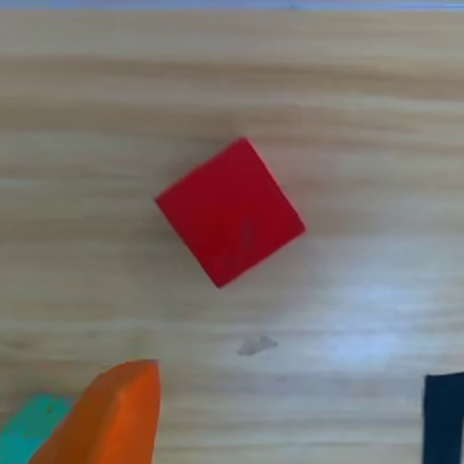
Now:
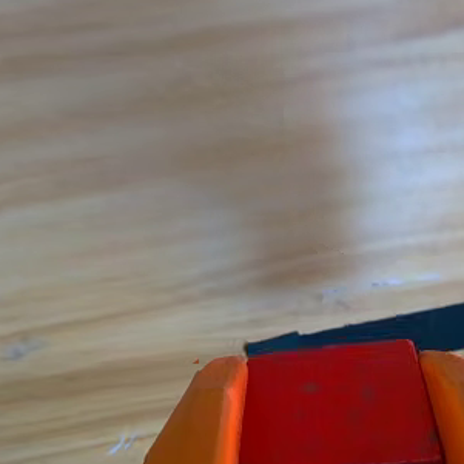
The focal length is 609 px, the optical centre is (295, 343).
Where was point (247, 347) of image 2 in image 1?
[427, 379]
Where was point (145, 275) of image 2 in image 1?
[370, 307]
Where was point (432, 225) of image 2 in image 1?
out of view
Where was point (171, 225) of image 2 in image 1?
[401, 273]
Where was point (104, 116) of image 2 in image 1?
[381, 189]
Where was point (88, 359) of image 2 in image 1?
[303, 369]
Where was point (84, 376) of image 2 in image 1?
[294, 383]
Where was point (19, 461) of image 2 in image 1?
[210, 451]
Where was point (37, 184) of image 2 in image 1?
[319, 226]
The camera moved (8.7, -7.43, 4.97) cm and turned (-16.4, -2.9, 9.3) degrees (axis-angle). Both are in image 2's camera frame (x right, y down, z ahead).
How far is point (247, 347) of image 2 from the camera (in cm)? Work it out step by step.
Match in image 1: (427, 379)
Lens distortion: small
Without the rotation = (427, 379) rotated by (16.4, 2.9, -9.3) degrees = (454, 177)
Shift in x = 454 − 247 = 207 px
Pixels from centre = 454 − 295 = 159 px
Depth = (focal length × move right − pixels from centre × move ahead) / shift = (609 × 8.7 − 159 × 4.97) / 207 = (5298.3 − 790.23) / 207 = 4508.07 / 207 = 21.8 cm
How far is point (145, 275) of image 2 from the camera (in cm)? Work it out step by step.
Match in image 1: (370, 307)
Lens distortion: small
Without the rotation = (370, 307) rotated by (16.4, 2.9, -9.3) degrees = (385, 108)
Shift in x = 385 − 145 = 240 px
Pixels from centre = 385 − 295 = 90 px
Depth = (focal length × move right − pixels from centre × move ahead) / shift = (609 × 8.7 − 90 × 4.97) / 240 = (5298.3 − 447.3) / 240 = 4851 / 240 = 20.2 cm
